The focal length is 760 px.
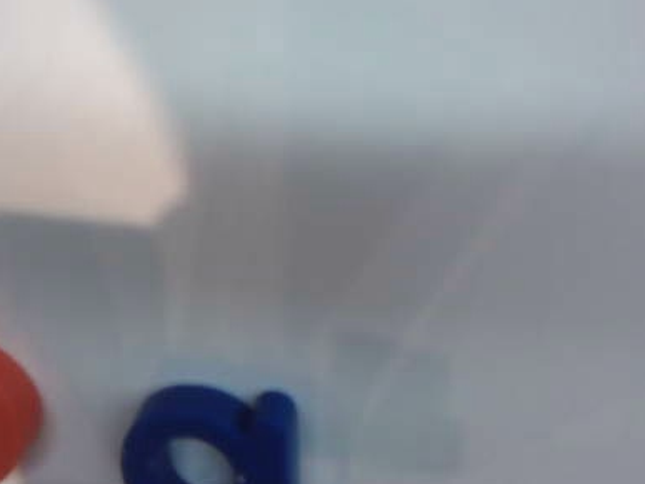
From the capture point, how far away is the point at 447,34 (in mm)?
74

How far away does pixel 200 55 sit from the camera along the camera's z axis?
78 mm

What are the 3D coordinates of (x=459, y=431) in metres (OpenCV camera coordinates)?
(0.017, 0.024, 0.096)

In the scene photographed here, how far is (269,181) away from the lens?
0.275 ft

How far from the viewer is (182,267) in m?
0.090

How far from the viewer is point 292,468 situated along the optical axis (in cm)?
9.6

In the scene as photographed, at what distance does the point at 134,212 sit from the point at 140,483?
0.038 meters

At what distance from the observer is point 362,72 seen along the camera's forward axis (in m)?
0.077

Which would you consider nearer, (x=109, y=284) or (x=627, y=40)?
(x=627, y=40)

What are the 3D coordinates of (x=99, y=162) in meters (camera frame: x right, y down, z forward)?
(-0.025, -0.009, 0.085)

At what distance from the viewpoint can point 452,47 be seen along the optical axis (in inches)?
2.95

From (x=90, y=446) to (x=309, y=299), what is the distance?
0.041 m

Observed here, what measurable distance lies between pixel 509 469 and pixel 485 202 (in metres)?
0.037

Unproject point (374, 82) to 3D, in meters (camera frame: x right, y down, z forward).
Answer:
(0.005, -0.016, 0.077)

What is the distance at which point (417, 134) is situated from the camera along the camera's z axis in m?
0.079

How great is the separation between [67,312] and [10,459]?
25 mm

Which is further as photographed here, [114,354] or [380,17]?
[114,354]

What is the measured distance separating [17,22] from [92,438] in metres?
0.057

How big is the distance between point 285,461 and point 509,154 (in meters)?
0.046

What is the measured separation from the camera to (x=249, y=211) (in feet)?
0.281
